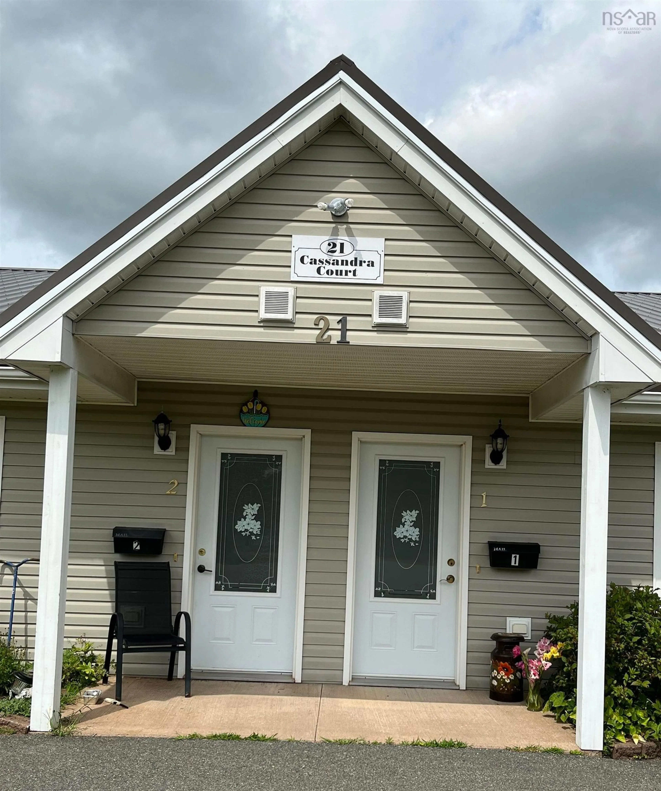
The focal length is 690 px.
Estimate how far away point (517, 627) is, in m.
5.78
